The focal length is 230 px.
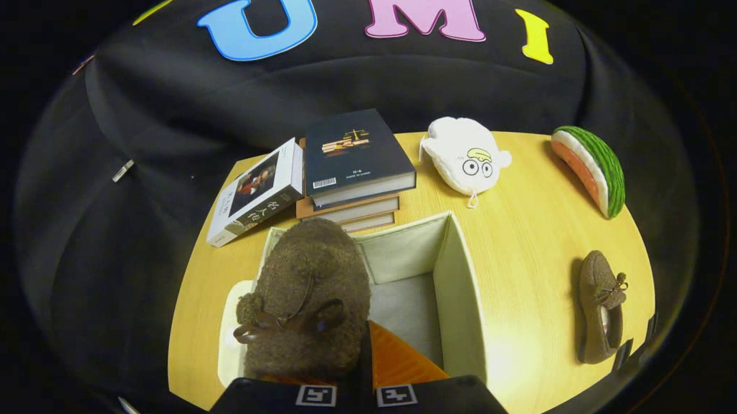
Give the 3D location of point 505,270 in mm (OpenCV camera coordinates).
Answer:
(230, 114, 330)

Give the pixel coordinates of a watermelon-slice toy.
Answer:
[591, 169]

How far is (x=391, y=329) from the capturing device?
0.945 ft

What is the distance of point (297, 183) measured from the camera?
0.385m

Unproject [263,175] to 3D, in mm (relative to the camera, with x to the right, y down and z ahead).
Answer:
(-212, -77, 445)

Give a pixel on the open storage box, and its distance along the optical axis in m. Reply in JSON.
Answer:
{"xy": [458, 279], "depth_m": 0.208}

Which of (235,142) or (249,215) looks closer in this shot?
(249,215)

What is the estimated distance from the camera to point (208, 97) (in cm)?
50.7

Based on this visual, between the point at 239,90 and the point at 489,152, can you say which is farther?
the point at 239,90

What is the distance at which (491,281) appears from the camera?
1.058 ft

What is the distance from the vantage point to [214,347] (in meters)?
0.290

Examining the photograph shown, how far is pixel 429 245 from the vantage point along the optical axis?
0.866 ft

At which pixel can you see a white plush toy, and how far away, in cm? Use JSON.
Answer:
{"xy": [466, 155], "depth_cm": 39.7}

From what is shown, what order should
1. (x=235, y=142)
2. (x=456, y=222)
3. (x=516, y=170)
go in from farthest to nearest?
(x=235, y=142) > (x=516, y=170) > (x=456, y=222)

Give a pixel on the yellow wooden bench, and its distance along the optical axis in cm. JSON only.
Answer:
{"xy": [530, 249], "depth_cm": 34.5}

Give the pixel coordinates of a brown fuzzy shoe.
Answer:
(307, 300)

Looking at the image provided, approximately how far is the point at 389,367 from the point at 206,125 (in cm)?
82.1

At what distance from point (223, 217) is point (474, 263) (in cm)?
51.2

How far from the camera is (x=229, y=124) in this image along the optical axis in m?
0.601

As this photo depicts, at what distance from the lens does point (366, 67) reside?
0.539m

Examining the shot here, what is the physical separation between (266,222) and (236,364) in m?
0.341

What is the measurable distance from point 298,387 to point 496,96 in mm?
870
